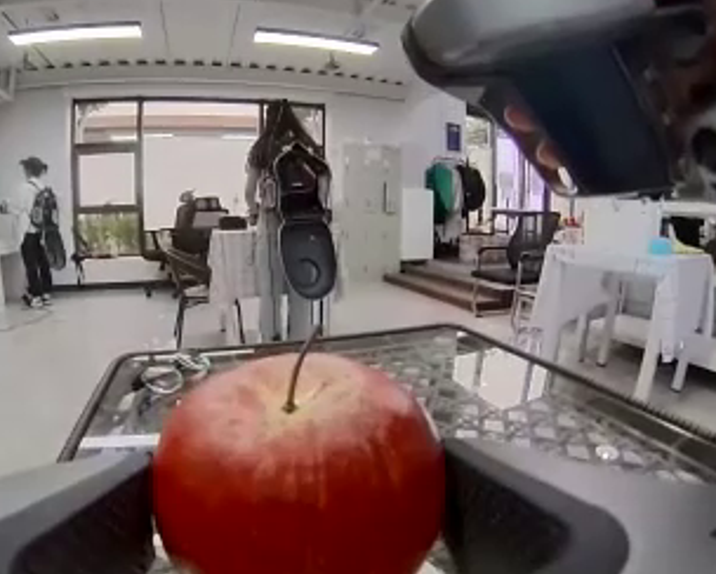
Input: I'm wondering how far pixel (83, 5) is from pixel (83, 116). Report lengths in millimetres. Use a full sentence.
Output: Measured in 3D, the distance from pixel (83, 116) to pixel (83, 5) is 1271 mm.
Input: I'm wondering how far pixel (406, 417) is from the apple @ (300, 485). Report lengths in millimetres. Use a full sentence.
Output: Measured in 3D, the distance from the apple @ (300, 485) to pixel (406, 417) is 37 mm.
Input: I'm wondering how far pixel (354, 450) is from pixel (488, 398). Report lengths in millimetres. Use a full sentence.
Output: Measured in 3D, the distance from pixel (488, 398) to pixel (354, 450) is 401 mm.
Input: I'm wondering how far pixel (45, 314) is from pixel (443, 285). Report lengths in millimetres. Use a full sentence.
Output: Measured in 3D, the distance from pixel (443, 285) to pixel (45, 314) is 3571 mm.
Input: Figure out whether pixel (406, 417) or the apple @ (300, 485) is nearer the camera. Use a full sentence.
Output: For the apple @ (300, 485) versus pixel (406, 417), closer to the camera is the apple @ (300, 485).
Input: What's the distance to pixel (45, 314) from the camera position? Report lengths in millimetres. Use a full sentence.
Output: In this image, the depth of pixel (45, 314) is roughly 1971 mm.
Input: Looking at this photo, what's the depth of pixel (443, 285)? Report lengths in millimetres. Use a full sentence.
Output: The depth of pixel (443, 285) is 3663 mm.
